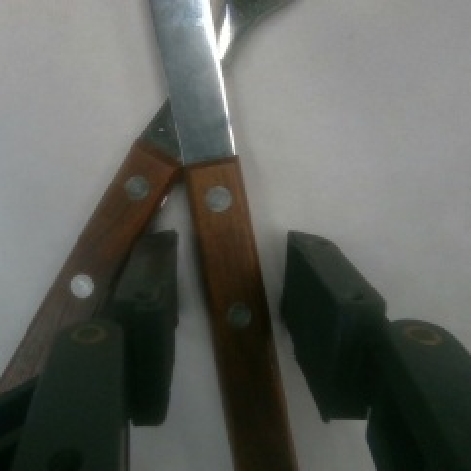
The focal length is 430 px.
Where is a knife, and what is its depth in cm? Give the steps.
Location: (256, 418)
Opposite edges: (199, 239), (253, 229)
Size in the image = sqrt((253 - 199)^2 + (239 - 229)^2) = 55 px
Actual size: about 1.3 cm
Depth = focal length * actual size / size in the image = 430 * 1.3 / 55 = 10.2 cm
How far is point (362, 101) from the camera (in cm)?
10.8
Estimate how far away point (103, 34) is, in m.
0.109
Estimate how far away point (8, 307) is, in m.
0.114
